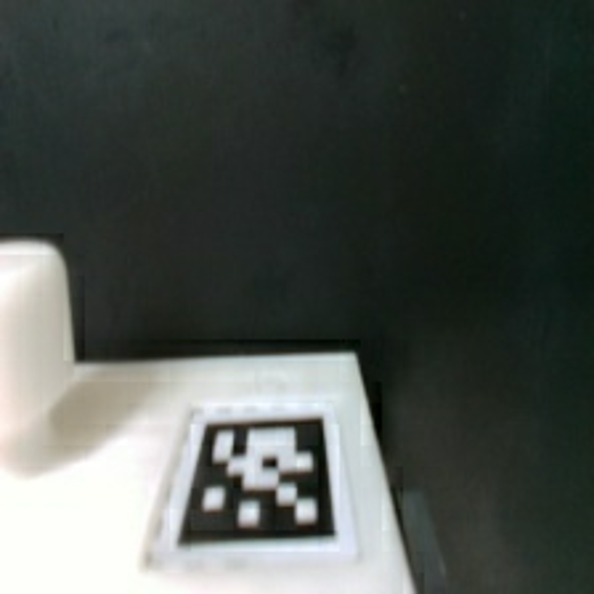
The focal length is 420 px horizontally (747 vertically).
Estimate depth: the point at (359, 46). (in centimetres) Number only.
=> 8.3
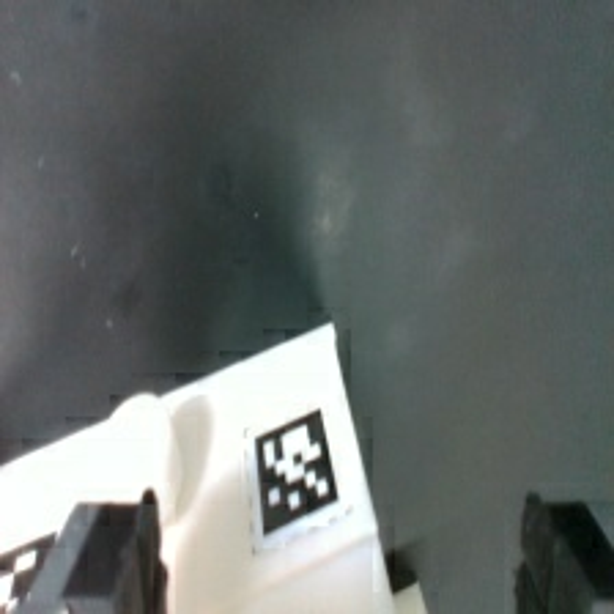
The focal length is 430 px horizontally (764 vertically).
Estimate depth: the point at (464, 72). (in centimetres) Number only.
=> 12.5
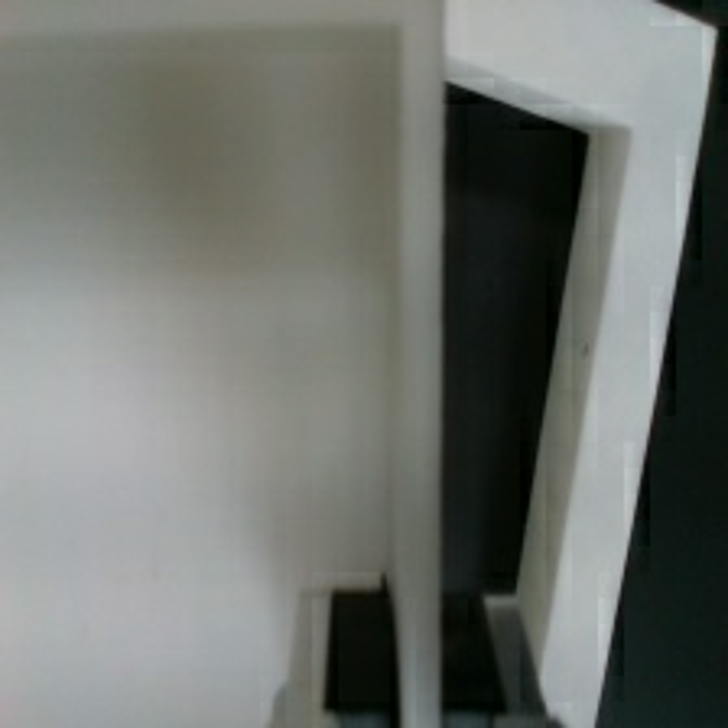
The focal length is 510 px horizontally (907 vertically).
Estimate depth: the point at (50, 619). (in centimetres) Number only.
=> 9.5
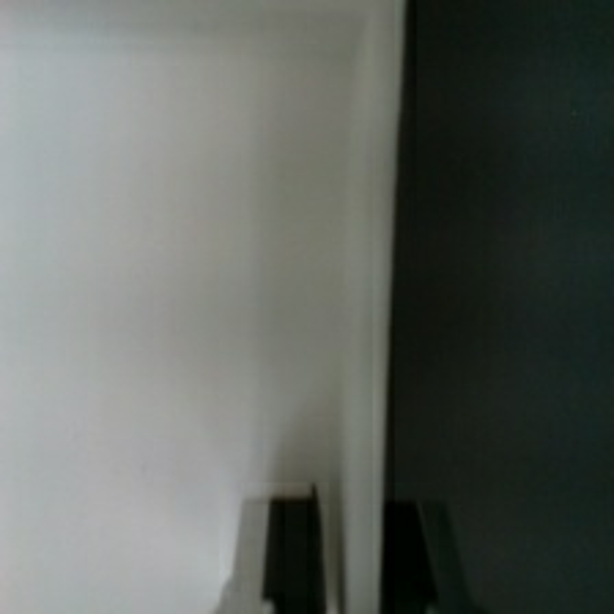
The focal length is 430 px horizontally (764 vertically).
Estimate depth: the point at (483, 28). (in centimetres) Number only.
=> 17.1
